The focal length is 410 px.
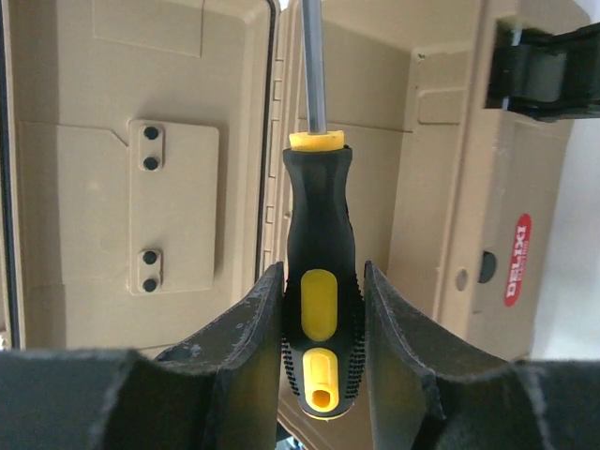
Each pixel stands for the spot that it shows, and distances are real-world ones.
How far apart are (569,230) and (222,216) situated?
34.0 centimetres

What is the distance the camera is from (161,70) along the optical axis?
1.296 ft

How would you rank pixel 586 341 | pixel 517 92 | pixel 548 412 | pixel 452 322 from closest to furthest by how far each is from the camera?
1. pixel 548 412
2. pixel 517 92
3. pixel 452 322
4. pixel 586 341

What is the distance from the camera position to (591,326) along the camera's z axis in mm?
327

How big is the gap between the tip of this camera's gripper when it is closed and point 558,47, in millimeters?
200

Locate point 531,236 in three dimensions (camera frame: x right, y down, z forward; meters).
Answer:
(0.193, 0.010, 0.323)

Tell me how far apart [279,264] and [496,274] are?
0.737 feet

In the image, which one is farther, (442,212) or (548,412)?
(442,212)

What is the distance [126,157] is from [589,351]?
1.479 feet

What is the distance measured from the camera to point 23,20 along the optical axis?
34.1 cm

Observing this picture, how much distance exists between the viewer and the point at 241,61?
1.408ft

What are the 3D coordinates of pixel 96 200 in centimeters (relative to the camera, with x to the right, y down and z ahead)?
(-18.6, -2.3, 38.4)

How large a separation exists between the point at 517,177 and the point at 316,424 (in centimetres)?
30.7

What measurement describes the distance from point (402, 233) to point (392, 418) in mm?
446

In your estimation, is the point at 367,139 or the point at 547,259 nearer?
the point at 547,259

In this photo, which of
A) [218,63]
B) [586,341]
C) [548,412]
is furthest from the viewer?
[218,63]

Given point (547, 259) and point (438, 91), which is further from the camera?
point (438, 91)

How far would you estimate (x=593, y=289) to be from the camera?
0.324 meters

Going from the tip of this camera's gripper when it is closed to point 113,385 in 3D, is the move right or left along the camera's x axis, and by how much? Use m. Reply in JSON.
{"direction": "left", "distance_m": 0.025}

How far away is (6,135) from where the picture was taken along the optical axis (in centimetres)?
34.2

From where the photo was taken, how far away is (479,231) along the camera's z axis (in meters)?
0.232

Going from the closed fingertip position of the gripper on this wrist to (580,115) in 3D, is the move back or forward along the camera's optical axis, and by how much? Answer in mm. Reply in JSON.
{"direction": "forward", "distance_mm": 64}

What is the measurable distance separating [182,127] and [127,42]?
0.281 ft

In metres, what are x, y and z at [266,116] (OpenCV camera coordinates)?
(-0.033, -0.112, 0.420)

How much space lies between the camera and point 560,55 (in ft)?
0.733

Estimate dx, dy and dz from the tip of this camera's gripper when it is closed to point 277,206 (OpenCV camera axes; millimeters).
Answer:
(-32, -36, 278)

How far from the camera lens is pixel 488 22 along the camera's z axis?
219mm
